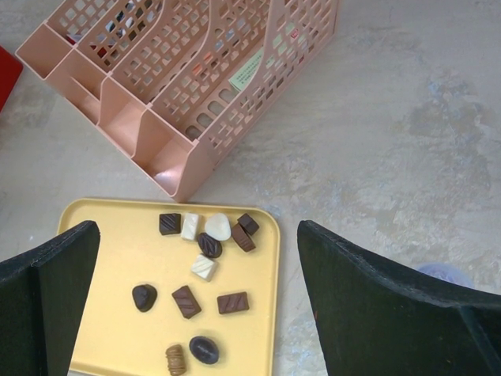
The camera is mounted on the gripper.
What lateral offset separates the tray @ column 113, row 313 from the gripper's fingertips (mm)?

111 mm left

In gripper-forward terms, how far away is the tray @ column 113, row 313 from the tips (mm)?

71 mm

